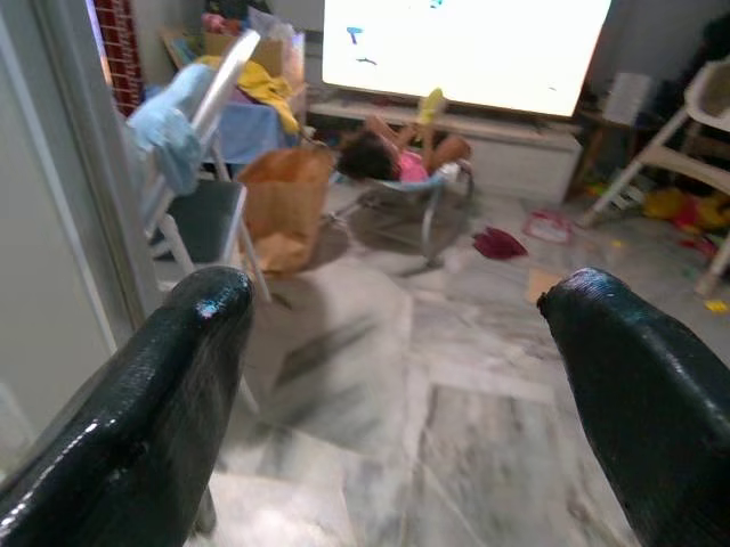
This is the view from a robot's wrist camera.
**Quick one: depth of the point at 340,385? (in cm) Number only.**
109.5

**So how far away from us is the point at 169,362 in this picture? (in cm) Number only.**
6.5

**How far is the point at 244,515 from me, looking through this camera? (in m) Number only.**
0.833

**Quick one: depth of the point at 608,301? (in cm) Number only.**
8.3

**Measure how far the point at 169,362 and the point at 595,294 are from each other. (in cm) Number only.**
7.5

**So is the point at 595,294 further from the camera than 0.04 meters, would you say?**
Yes.

